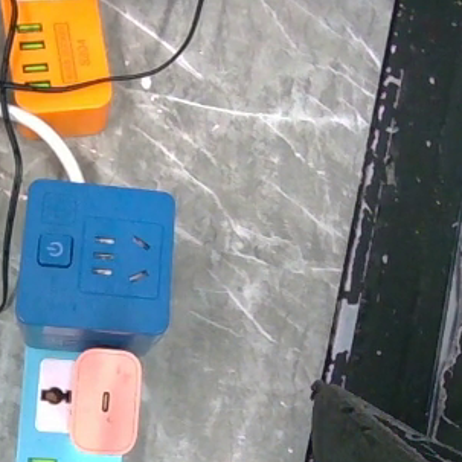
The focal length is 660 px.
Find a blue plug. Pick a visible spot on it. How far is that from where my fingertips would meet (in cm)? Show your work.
Where the fingertips would meet: pixel (119, 392), depth ≈ 14.9 cm
Blue plug: pixel (101, 227), depth ≈ 25.9 cm
Ahead = object depth − fingertip depth = 25.9 − 14.9 = 11.0 cm
Right of the fingertips ≈ -1.2 cm
Down from the fingertips ≈ -5.2 cm
Total distance = √(ahead² + right² + down²) = √(11.0² + (-1.2)² + (-5.2)²) = 12.2 cm
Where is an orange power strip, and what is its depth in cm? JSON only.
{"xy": [60, 48], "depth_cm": 33.2}
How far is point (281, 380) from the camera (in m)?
0.356
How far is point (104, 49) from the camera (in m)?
0.336
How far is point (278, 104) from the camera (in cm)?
38.0
